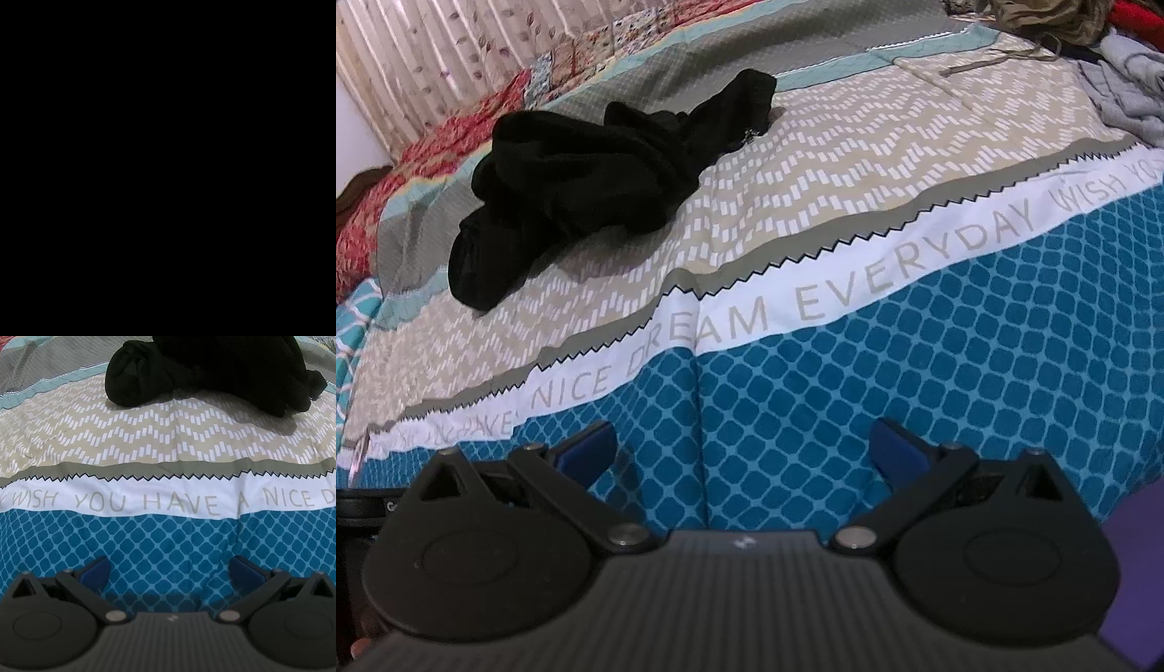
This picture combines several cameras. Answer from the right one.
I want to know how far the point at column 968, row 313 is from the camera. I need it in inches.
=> Roughly 5.6 in.
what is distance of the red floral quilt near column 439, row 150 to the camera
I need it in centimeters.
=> 80.4 cm.
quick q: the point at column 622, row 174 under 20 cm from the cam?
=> No
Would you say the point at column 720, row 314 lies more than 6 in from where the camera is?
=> Yes
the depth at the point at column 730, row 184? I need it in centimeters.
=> Depth: 29.1 cm.
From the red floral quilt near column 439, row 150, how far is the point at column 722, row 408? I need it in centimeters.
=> 124.0 cm or so.
